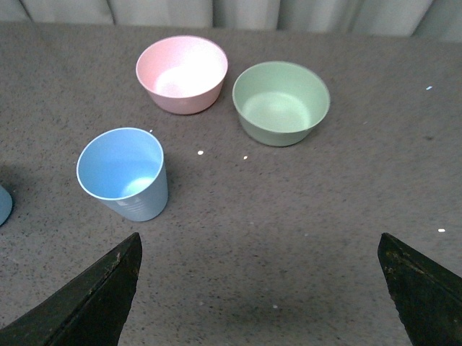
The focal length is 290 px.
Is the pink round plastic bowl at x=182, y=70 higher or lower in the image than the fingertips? In the image, the pink round plastic bowl at x=182, y=70 appears higher than the fingertips.
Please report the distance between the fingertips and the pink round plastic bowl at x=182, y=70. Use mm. 381 mm in a straight line.
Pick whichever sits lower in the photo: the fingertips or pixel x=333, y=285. Pixel x=333, y=285 is lower in the photo.
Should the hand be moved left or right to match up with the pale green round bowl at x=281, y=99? Confirmed: right.
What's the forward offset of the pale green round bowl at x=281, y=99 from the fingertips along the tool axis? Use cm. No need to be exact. Roughly 32 cm.
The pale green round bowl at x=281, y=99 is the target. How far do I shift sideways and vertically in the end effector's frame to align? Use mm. It's 61 mm to the right and 37 mm down.
